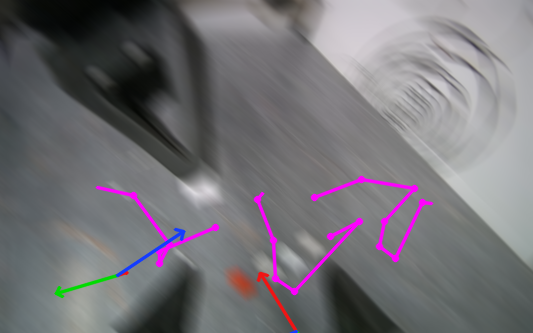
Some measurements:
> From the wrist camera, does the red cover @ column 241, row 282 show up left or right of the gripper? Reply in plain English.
Easy: left.
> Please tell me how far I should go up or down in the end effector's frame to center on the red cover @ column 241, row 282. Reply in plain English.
Go 11.5 cm down.
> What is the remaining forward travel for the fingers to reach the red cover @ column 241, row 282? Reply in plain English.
Something like 7.0 cm.
